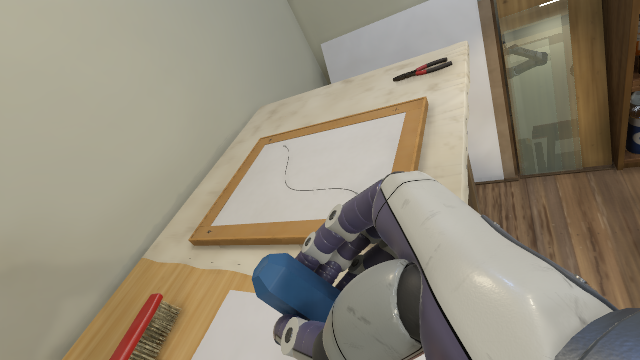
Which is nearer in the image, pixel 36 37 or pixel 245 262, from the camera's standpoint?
pixel 245 262

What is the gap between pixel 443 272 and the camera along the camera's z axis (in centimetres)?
8.3

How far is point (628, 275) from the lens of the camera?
3.675ft

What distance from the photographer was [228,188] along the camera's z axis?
3.054ft

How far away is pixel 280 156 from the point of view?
933 mm

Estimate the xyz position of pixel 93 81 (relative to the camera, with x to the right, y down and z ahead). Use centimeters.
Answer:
(-63.6, -27.7, 89.8)

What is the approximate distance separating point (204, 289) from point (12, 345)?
444mm

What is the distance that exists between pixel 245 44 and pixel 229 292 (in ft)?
3.851

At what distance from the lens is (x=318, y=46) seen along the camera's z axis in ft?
6.262

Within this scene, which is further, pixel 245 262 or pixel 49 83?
pixel 49 83

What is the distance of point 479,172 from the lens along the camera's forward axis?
1695 mm

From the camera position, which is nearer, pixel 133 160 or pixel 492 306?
pixel 492 306

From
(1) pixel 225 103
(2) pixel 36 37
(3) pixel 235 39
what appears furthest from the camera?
(3) pixel 235 39

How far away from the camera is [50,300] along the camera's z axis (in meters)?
0.762

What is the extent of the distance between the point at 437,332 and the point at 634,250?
157.9 cm

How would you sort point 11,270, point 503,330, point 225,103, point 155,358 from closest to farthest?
point 503,330 < point 155,358 < point 11,270 < point 225,103

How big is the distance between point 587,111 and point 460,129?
3.831ft

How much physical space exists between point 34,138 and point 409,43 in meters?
1.556

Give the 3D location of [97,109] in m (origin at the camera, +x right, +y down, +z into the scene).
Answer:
(-0.625, -0.198, 0.898)

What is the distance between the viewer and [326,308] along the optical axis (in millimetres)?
173

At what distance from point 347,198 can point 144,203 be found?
0.676 m

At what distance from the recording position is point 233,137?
51.94 inches

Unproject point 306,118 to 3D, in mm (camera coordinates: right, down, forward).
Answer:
(-46, -211, 1096)
